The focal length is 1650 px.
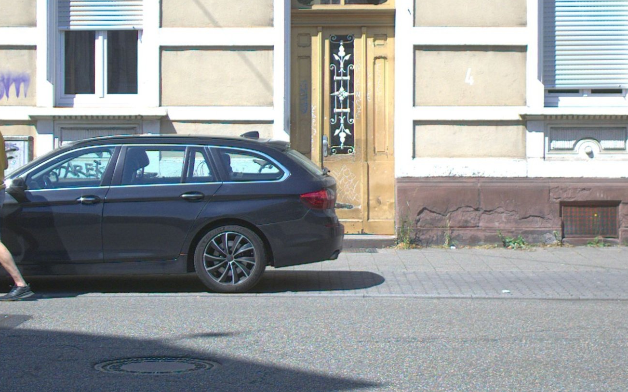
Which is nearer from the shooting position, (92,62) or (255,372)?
(255,372)

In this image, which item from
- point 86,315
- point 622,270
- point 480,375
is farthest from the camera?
point 622,270

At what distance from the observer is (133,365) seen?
1037cm

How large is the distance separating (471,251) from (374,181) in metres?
1.59

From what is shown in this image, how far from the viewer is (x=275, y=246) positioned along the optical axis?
15566 mm

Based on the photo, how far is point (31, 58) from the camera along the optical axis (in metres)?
20.2

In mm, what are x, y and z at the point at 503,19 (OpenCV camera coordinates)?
(2321, -2153, 20198)

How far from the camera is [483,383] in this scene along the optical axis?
9.69 meters

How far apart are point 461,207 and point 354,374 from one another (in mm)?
10378

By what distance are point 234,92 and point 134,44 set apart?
4.87 meters

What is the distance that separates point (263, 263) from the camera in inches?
608

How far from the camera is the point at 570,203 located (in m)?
20.1

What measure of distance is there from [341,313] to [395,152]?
715 cm

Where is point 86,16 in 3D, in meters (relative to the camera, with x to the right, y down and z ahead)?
(-2.82, -2.21, 20.36)

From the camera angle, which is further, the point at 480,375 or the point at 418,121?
the point at 418,121

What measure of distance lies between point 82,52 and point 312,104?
2974mm

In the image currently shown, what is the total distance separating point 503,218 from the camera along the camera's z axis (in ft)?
66.1

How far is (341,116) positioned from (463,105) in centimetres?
150

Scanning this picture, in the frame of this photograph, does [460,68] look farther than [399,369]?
Yes

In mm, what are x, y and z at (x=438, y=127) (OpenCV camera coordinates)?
(1523, -833, 20237)

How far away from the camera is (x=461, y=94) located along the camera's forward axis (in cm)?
2024

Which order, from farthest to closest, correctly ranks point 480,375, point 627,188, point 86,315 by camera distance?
point 627,188 > point 86,315 > point 480,375

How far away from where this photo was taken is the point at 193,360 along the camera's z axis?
10547 millimetres
